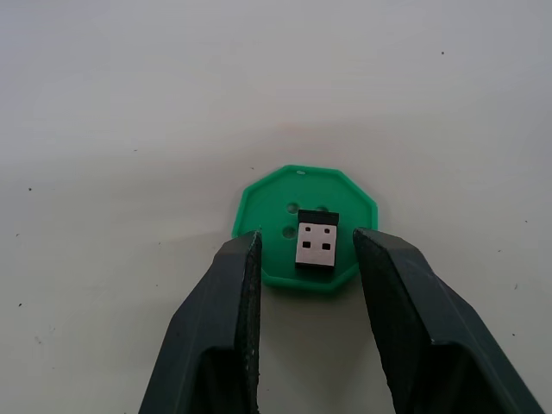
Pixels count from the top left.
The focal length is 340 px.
- What's the depth to the flat green octagonal disc @ (266,203)?
- roughly 4.6 inches
- How far is the spot at pixel (238,192) from me, looking through this camera?
- roughly 5.1 inches
- Quick one: depth of the spot at pixel (316,307)?
- roughly 3.9 inches
- please estimate depth for the spot at pixel (420,298)
- roughly 2.5 inches
